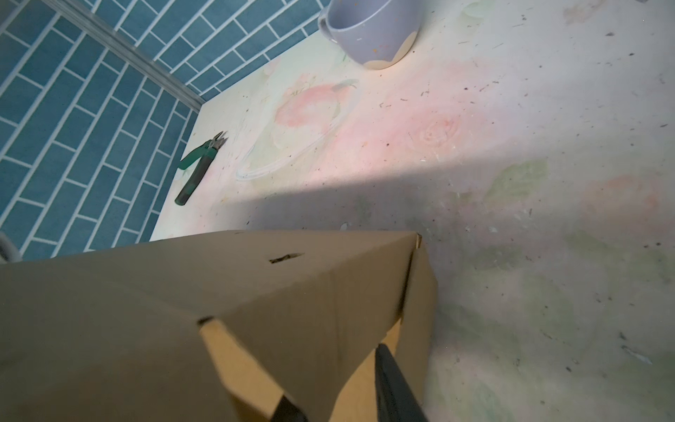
> distance the point at (213, 180) and the point at (499, 400)
Report lengths in cm. Format: JSON
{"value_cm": 55.3}
> distance the point at (523, 203) and the point at (563, 274)
Report lengths in cm. Format: JSON
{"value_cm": 5.6}
> distance the point at (439, 345) and the point at (515, 150)
Report lengths in cm. Format: JSON
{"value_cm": 16.9}
> Could you estimate how far the point at (213, 180) is from the camera in cm? Format: JSON
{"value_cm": 51.2}
> Could you figure out which of the point at (563, 274) and the point at (581, 406) is farther away? Format: JSON
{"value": "point at (563, 274)"}
